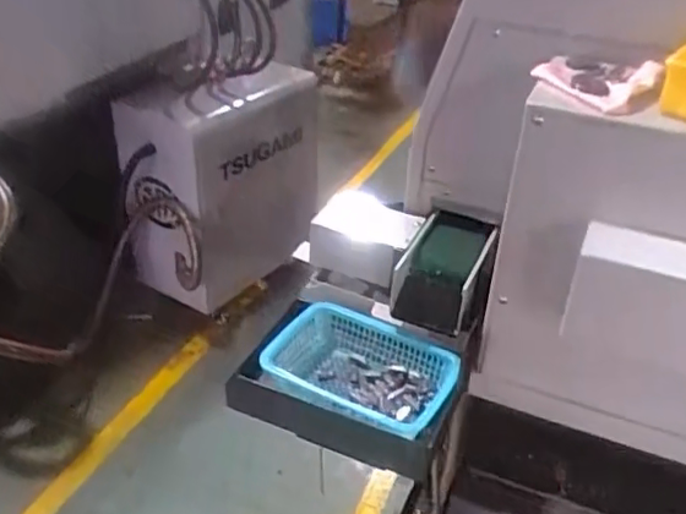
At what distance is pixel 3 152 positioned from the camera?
1929 mm

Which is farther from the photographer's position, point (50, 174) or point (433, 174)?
point (50, 174)

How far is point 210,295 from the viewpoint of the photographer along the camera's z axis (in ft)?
6.407

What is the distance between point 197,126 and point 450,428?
3.496 ft

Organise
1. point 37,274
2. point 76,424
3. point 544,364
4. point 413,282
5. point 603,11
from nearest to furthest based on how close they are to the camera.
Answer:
point 603,11
point 544,364
point 413,282
point 76,424
point 37,274

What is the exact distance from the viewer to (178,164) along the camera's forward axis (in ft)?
5.810

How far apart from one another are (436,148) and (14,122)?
1.354m

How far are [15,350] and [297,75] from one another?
105.1 centimetres

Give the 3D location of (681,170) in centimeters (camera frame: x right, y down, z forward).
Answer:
(32.8, -8.4, 69.6)

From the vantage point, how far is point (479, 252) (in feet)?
3.124

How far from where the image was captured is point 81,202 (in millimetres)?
1959

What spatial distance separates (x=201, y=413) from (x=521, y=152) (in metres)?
1.258

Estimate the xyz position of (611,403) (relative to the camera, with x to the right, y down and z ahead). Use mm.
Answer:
(313, 170, 835)

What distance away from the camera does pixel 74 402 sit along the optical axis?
6.030 feet

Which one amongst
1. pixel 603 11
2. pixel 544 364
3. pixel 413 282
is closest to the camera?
pixel 603 11

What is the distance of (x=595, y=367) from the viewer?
2.670ft

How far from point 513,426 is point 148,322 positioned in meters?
1.265

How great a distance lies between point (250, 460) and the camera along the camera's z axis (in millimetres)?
1674

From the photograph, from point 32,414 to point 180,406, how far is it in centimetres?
35.6

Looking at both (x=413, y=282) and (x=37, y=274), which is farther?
(x=37, y=274)

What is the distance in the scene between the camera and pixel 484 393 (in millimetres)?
934

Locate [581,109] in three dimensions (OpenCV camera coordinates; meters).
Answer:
(0.233, -0.144, 0.703)

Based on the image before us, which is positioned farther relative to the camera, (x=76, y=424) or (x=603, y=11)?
(x=76, y=424)
